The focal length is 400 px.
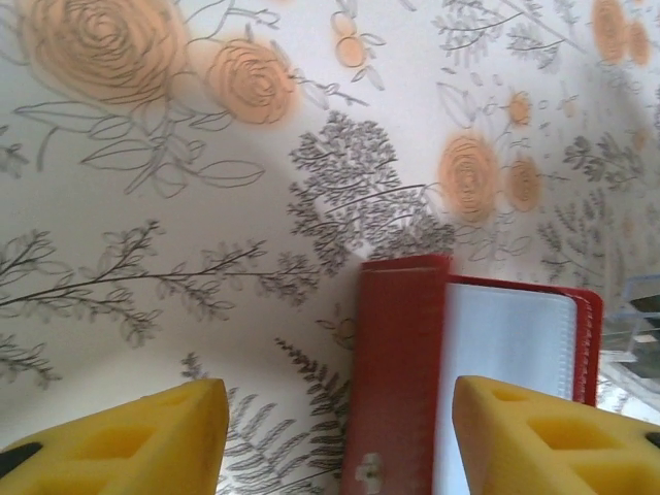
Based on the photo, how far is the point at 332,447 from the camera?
0.144 metres

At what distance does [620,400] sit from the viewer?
261 millimetres

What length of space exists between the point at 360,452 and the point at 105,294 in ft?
0.304

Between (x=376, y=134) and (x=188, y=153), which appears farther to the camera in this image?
(x=376, y=134)

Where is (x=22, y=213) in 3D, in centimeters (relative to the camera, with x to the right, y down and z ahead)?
(-7.6, -0.8, 9.7)

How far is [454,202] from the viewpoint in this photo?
0.584 feet

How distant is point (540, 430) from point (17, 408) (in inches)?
4.60

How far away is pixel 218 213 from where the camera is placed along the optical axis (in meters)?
0.123

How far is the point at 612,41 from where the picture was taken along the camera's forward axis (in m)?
0.256

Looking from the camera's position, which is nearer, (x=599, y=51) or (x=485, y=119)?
(x=485, y=119)

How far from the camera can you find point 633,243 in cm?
27.3

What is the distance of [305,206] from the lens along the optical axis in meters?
0.139

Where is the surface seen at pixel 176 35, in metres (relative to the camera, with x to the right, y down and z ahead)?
(-0.046, -0.062, 0.116)

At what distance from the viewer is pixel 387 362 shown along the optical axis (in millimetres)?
123

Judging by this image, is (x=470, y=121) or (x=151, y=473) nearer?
(x=151, y=473)

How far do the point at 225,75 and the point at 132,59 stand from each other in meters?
0.026

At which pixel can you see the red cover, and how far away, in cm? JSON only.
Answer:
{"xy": [402, 392], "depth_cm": 11.3}

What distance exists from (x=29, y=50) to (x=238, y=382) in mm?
105
